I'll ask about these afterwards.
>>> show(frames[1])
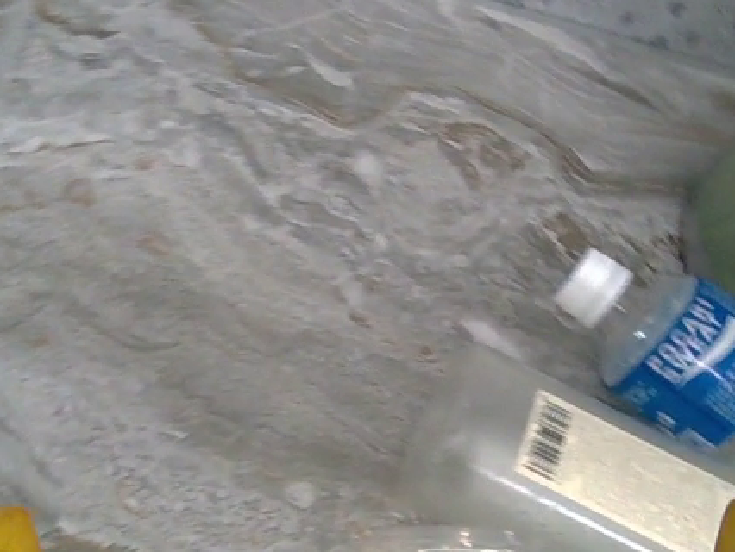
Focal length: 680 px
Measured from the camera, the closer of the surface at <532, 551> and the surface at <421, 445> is the surface at <532, 551>.
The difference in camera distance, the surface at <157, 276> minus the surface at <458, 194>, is -6.6 centimetres.
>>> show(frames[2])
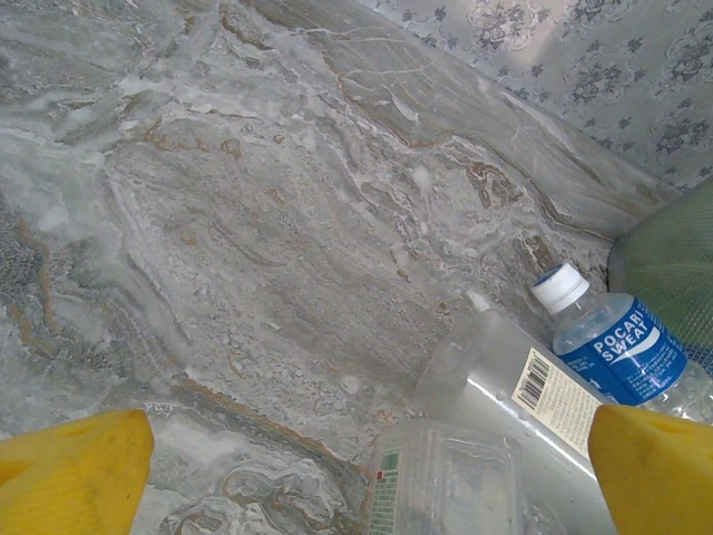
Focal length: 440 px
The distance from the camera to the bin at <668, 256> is 31.3 centimetres.
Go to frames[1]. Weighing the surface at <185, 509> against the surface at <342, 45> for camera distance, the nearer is the surface at <185, 509>.
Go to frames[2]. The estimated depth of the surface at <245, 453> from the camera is 20.7 centimetres.
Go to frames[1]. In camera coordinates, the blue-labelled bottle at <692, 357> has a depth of 26.5 centimetres.
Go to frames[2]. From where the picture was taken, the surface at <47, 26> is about 27.2 centimetres away.
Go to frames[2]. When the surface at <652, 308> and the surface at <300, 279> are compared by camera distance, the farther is the surface at <652, 308>.
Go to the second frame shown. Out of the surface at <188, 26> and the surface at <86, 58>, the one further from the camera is the surface at <188, 26>.
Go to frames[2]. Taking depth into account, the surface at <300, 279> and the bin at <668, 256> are 26.5 centimetres apart.
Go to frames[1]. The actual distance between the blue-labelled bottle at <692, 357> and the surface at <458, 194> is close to 14.4 centimetres.
